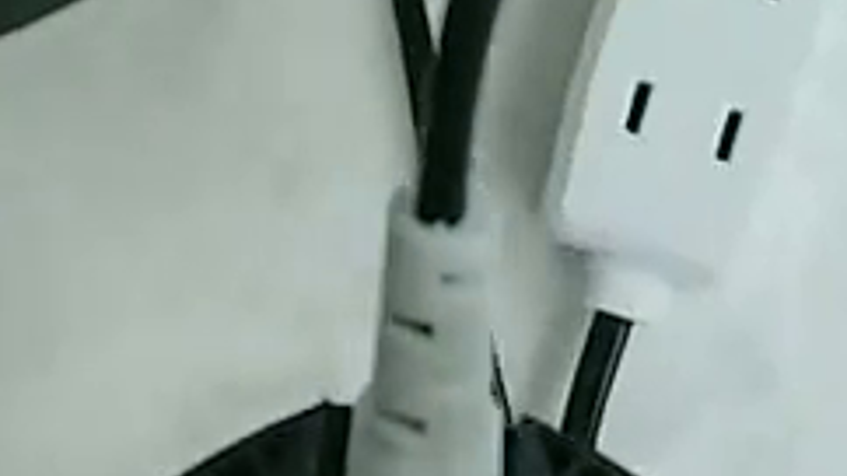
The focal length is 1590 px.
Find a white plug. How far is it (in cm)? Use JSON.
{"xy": [715, 5], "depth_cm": 20.5}
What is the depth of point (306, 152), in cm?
22.6
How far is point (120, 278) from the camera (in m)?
0.224
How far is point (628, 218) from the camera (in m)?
0.205
